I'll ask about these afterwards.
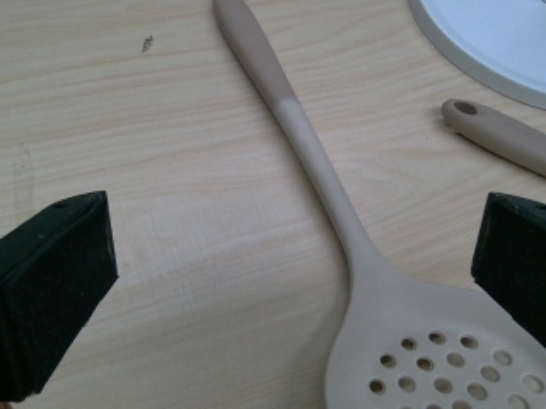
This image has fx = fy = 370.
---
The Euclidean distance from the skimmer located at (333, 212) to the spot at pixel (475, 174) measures 96 mm.
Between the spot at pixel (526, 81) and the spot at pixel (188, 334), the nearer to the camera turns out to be the spot at pixel (188, 334).
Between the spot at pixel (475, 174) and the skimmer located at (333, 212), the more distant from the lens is the spot at pixel (475, 174).
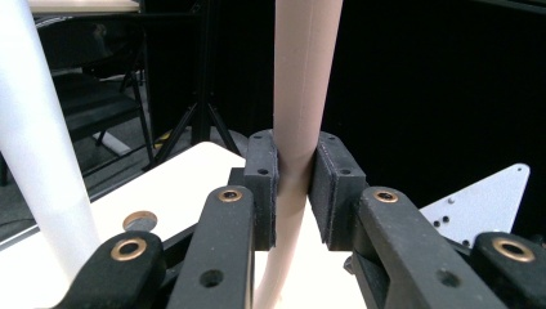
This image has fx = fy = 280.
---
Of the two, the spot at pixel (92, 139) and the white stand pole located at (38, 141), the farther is the spot at pixel (92, 139).
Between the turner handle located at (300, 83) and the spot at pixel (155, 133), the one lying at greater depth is the spot at pixel (155, 133).
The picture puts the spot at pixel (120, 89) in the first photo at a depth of 228 mm.
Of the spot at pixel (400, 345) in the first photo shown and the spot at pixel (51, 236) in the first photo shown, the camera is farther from the spot at pixel (400, 345) in the first photo shown.
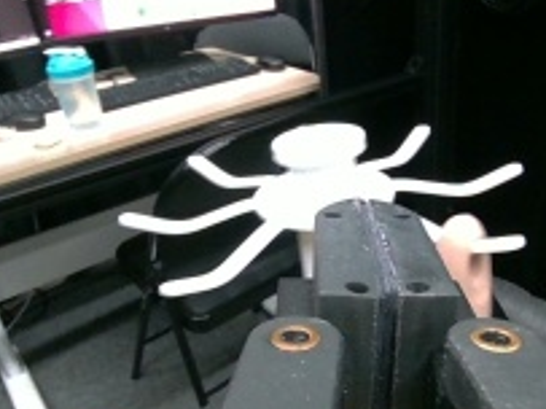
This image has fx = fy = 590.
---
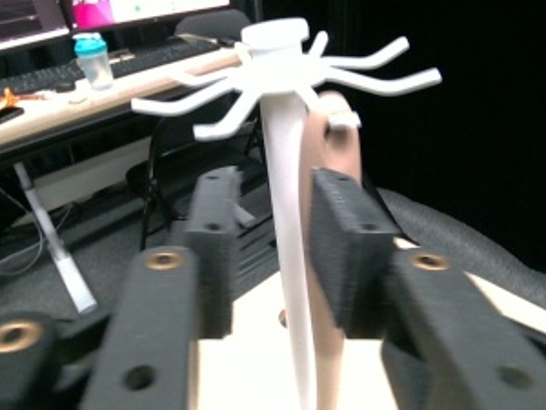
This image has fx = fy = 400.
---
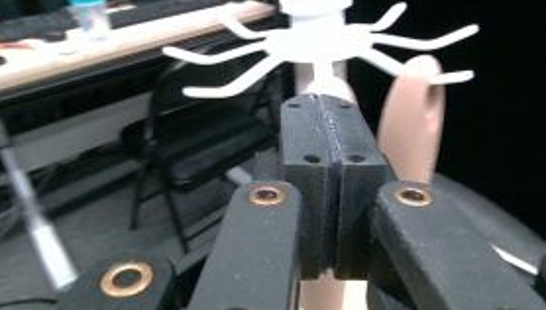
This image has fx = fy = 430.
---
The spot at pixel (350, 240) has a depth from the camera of 91 mm.
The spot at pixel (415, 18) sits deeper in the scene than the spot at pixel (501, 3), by 235 mm.
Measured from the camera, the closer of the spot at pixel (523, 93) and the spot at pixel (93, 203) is the spot at pixel (523, 93).
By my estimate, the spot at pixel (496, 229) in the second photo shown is 190 mm from the camera.
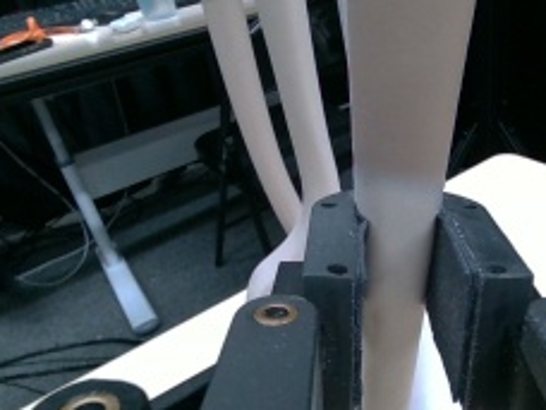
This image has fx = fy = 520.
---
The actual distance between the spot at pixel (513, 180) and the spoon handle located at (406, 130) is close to 578 mm.
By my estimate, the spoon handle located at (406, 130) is 83 mm from the camera.
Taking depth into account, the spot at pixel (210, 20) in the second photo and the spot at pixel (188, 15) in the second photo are 97 mm apart.
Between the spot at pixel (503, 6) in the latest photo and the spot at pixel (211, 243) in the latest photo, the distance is 1153 mm.
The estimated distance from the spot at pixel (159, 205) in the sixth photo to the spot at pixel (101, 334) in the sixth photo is 709 mm.
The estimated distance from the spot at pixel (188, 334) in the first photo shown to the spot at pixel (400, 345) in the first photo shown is 95 mm.
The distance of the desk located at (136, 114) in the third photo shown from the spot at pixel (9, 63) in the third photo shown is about 406 mm.
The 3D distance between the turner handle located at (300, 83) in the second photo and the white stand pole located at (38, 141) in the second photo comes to 86 mm.
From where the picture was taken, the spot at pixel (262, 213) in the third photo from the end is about 1864 mm away.
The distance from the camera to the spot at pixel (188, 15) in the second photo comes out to 1228 mm.
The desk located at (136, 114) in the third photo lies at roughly 1358 mm from the camera.
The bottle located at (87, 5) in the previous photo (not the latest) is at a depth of 1166 mm.
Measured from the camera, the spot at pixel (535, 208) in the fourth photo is 1227 mm away.
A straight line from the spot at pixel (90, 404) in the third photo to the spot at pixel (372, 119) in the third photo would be 1074 mm long.
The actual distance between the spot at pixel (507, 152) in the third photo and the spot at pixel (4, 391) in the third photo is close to 1514 mm.
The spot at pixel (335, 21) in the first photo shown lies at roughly 270 mm from the camera.
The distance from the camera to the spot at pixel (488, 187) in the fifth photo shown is 1403 mm.
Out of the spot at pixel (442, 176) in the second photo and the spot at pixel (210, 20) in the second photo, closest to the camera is the spot at pixel (442, 176) in the second photo.
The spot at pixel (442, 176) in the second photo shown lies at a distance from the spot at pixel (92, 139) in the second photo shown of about 1763 mm.
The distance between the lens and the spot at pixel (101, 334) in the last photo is 1521 mm.
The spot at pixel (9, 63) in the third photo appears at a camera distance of 1524 mm.
